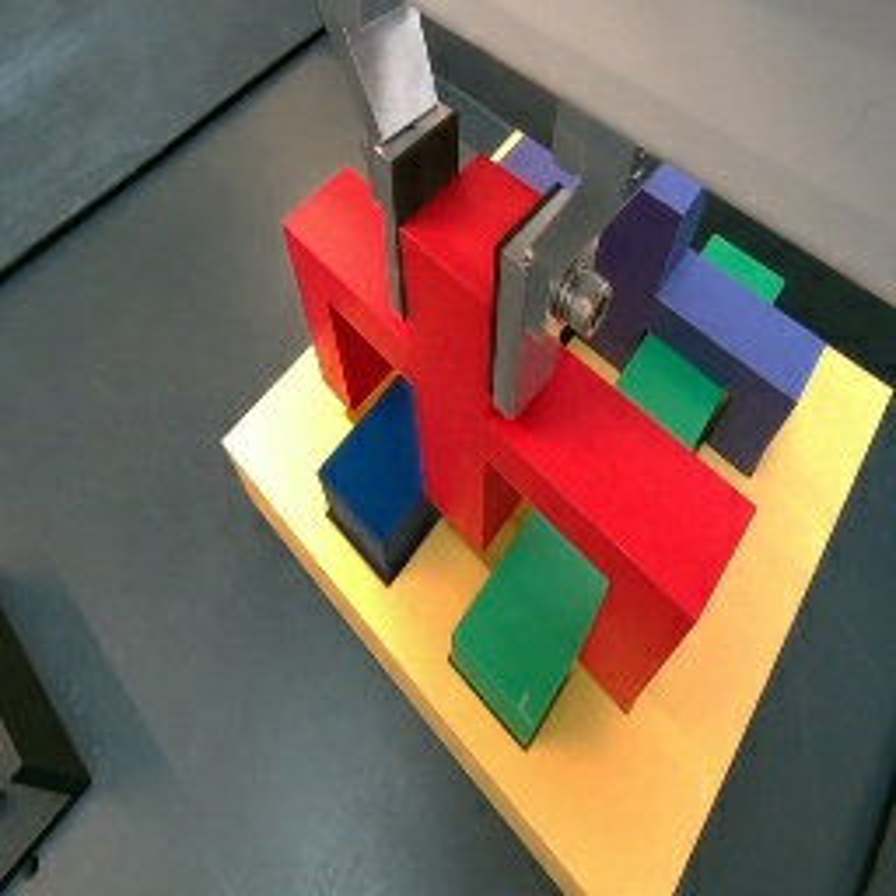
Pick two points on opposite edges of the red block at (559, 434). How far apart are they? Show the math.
Physical span: about 15.7 cm
Edge pixels: (334, 178), (706, 601)
Apparent span = sqrt((706 - 334)^2 + (601 - 178)^2) = 563 px
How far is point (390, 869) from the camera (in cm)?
23.7
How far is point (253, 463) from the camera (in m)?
0.254
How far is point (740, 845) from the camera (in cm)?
23.8
